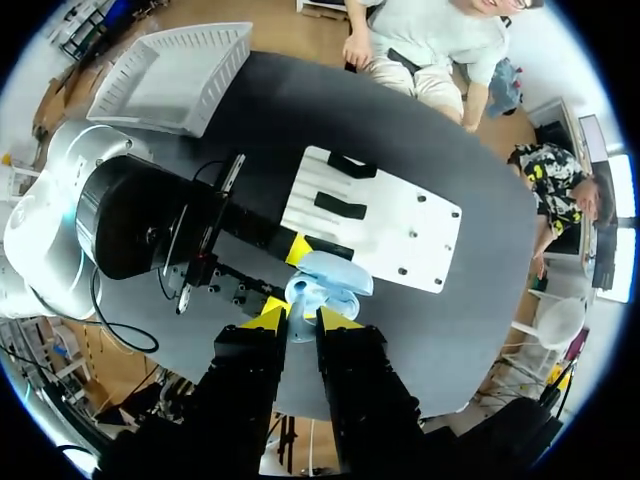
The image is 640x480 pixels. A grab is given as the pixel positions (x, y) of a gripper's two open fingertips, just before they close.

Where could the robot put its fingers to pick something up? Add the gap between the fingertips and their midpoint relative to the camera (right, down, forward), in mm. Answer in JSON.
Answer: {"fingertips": [[333, 221], [341, 193]], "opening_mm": 42, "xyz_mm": [41, -36, 295]}

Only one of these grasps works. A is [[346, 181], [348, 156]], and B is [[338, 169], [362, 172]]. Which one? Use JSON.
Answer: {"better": "A", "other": "too_narrow"}

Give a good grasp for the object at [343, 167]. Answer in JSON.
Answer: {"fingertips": [[344, 182], [352, 157]]}

